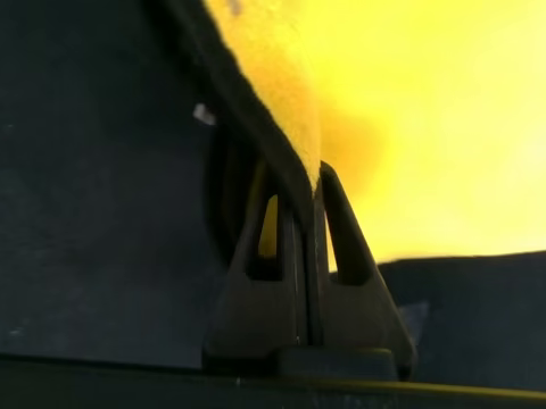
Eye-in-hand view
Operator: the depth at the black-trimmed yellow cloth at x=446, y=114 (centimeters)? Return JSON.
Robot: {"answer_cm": 18.4}
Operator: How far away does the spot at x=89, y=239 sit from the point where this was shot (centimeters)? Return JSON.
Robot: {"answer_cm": 15.6}
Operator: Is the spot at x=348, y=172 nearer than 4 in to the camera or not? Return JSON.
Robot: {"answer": false}
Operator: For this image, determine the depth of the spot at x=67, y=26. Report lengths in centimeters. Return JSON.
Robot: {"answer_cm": 14.1}
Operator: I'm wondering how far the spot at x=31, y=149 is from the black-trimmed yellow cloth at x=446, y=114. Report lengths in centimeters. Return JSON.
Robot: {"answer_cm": 19.0}
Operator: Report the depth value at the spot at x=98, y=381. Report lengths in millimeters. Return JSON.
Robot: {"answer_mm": 53}
